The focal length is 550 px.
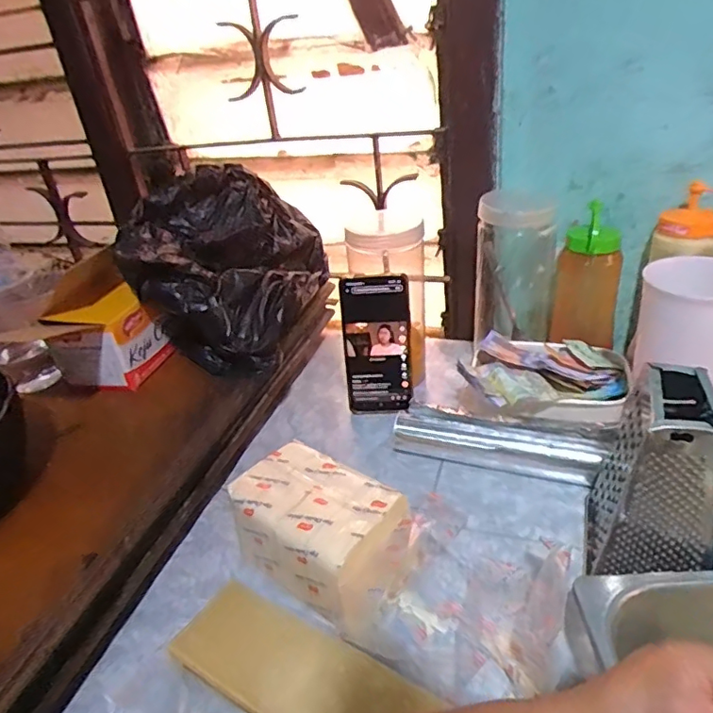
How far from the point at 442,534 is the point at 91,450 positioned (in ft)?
1.127

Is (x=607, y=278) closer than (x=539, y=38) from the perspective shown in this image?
No

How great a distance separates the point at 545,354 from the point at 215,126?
1.965ft

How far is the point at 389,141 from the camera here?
29.05 inches

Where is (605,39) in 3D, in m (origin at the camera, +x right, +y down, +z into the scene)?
(0.251, -0.319, 0.549)

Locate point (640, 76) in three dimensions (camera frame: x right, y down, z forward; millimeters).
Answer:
(291, -286, 559)

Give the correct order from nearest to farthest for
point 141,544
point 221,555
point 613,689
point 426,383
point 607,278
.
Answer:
point 613,689 → point 141,544 → point 221,555 → point 607,278 → point 426,383

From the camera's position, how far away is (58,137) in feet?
3.364

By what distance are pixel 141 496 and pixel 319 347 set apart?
1.247ft

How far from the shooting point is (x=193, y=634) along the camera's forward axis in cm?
42.2

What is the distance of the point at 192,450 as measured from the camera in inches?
20.66

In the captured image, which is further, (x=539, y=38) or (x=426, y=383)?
(x=426, y=383)

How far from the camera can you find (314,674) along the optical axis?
1.263ft

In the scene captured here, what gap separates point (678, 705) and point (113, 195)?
967mm

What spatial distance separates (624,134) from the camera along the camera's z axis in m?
0.594

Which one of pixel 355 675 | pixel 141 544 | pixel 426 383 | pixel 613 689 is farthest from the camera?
pixel 426 383

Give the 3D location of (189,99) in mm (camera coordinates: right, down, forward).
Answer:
(-251, -385, 818)

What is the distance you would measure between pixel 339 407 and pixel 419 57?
1.505 feet

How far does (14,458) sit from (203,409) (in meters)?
0.178

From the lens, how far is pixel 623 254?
651 mm

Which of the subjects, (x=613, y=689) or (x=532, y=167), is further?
(x=532, y=167)

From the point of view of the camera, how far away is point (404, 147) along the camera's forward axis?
29.65 inches

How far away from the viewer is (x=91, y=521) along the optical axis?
17.57 inches
